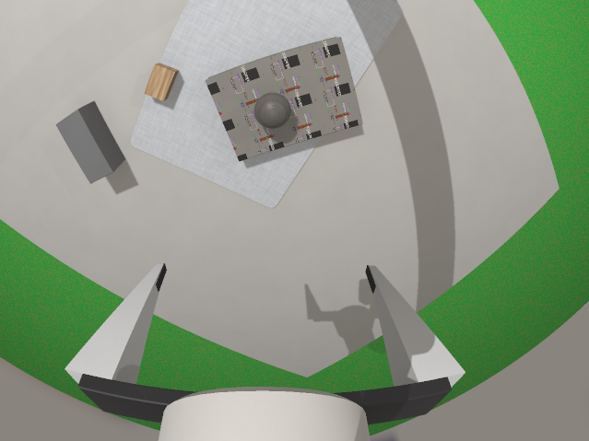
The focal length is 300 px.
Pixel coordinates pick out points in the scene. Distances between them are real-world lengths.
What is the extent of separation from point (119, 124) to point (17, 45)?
236 mm

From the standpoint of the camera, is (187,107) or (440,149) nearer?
(187,107)

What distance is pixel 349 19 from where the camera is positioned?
0.33 meters

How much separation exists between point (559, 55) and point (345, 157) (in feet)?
5.43

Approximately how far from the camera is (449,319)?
2.11 m

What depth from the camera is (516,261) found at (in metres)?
1.83

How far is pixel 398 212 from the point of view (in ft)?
1.67

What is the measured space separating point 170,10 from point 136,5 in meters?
0.05

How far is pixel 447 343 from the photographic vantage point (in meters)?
2.35

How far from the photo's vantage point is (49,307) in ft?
5.60

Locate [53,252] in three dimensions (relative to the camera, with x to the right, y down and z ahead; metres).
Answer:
(-0.502, 0.069, 0.492)

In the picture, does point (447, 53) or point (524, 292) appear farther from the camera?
point (524, 292)

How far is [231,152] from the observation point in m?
0.42

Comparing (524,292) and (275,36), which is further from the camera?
(524,292)

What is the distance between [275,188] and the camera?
1.505 feet

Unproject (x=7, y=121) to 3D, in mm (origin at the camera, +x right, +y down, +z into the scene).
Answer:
(-481, -171, 328)

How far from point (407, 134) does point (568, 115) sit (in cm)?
171.9
